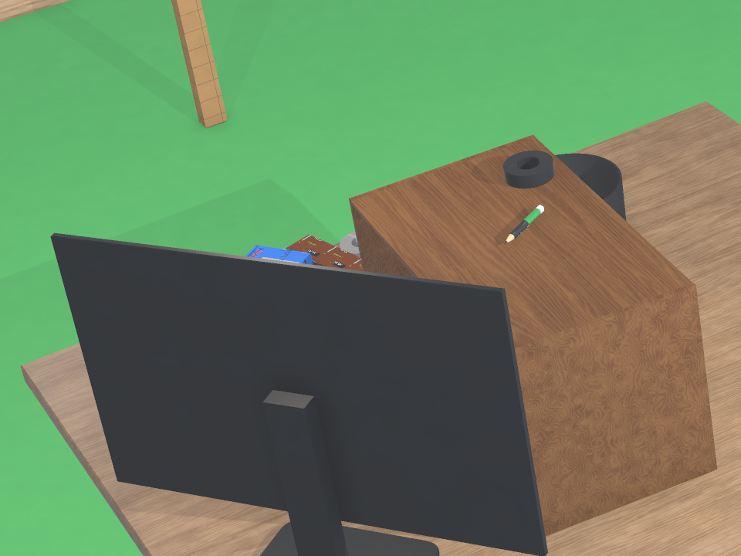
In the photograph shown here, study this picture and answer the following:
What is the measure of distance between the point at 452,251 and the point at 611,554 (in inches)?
16.83

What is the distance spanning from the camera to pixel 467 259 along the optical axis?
307.6 centimetres

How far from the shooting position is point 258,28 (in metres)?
6.259

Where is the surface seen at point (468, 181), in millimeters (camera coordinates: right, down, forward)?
(129, -126, 3240)

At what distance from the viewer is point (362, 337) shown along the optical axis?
2.781 meters

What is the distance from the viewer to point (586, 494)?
3.021 meters

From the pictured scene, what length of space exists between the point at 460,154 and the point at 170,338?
2666 millimetres

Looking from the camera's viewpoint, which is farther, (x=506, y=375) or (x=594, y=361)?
(x=594, y=361)

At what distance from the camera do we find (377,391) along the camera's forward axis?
9.240 feet

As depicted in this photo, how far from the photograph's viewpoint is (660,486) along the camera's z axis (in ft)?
10.041

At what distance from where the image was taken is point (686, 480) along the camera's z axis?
3.072 m

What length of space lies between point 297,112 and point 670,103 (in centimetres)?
88.5

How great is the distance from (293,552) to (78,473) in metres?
1.720

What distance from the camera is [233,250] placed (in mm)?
5339

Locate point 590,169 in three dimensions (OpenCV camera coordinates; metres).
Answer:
(0.322, -0.158, 3.620)

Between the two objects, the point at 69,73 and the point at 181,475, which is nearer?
the point at 181,475

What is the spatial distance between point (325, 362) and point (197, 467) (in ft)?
0.940

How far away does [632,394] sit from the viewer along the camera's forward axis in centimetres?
297.9

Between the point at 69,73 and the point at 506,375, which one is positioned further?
the point at 69,73

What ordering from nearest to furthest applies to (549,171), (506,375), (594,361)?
(506,375) → (594,361) → (549,171)

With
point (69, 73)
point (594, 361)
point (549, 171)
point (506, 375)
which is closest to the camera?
point (506, 375)

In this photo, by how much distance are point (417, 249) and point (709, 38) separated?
2.835 meters

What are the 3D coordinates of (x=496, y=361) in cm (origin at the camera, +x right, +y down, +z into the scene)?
(13.8, 9.1, 270.9)
